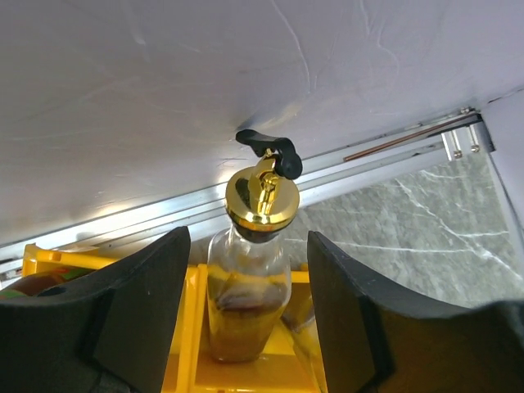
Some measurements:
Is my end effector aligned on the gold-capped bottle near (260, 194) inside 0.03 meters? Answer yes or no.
Yes
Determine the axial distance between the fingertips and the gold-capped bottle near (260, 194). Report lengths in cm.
1.1 centimeters in the pointing direction.
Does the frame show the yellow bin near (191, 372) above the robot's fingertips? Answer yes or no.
No.
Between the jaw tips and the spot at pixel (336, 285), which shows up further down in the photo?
The spot at pixel (336, 285) is further down in the photo.
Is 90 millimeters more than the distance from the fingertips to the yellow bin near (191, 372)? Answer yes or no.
No
